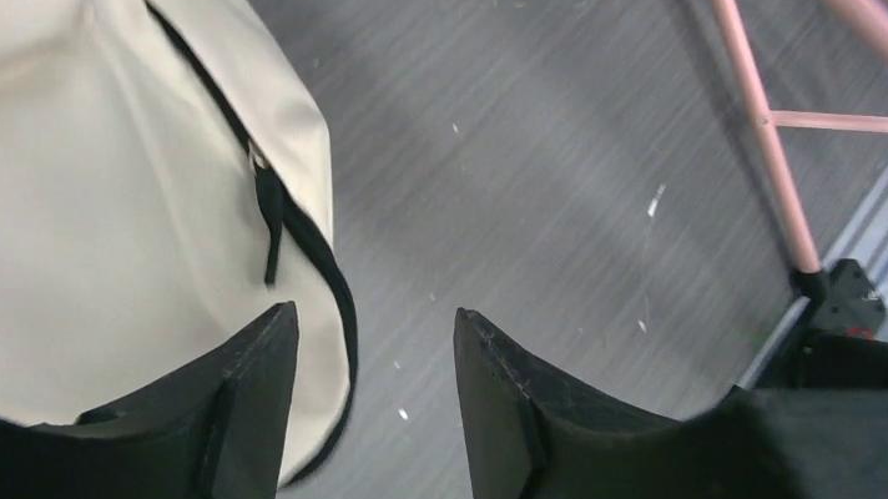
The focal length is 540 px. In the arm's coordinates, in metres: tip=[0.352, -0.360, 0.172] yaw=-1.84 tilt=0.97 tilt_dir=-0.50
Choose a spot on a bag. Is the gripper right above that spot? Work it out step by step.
Bag: pixel (94, 160)
Where the gripper would land: (310, 304)
Gap right in the image ≈ -0.082 m
Gap up in the image ≈ 0.054 m
Image right, in the arm's axes = (cos(yaw), sin(yaw)) = (cos(-1.84), sin(-1.84)) = (-0.266, -0.964)
Image up, in the arm's axes = (-sin(yaw), cos(yaw)) = (0.964, -0.266)
Move = gap right × image right + gap up × image up = -0.082 × (-0.266, -0.964) + 0.054 × (0.964, -0.266) = (0.074, 0.065) m
Goal = tip + move = (0.352, -0.360) + (0.074, 0.065) = (0.426, -0.295) m
Length of the move = √(0.074² + 0.065²) = 0.098 m
Lined up (within 0.02 m)? 0.098 ≥ 0.02, so no
